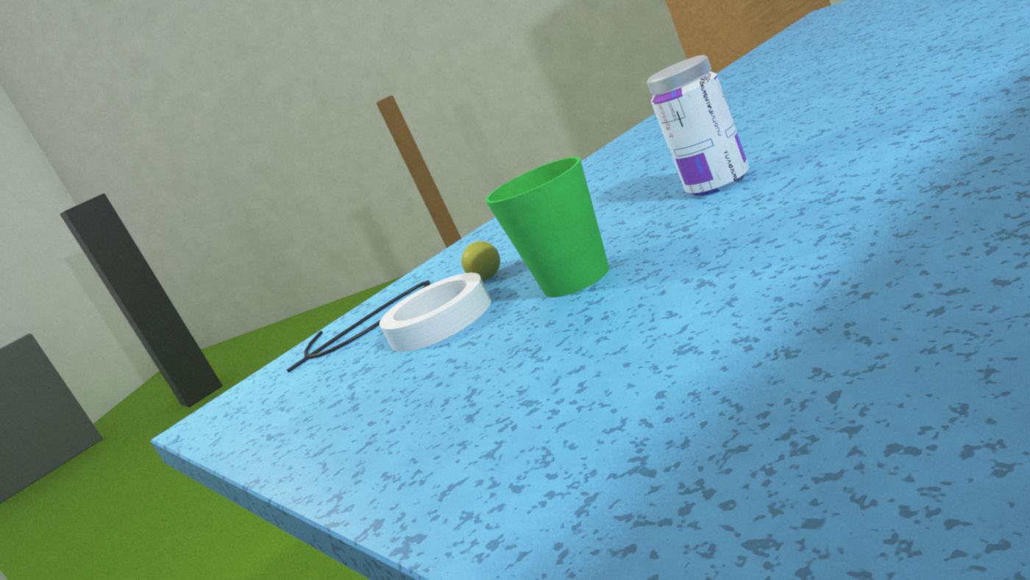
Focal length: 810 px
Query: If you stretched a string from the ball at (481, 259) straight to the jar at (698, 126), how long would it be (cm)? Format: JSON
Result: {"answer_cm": 24.2}
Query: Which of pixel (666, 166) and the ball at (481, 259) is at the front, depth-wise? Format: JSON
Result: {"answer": "ball at (481, 259)"}
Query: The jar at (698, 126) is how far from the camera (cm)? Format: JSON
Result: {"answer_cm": 73.2}
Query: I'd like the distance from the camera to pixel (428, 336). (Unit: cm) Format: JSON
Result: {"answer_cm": 70.7}
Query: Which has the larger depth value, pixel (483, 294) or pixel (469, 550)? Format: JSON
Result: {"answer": "pixel (483, 294)"}
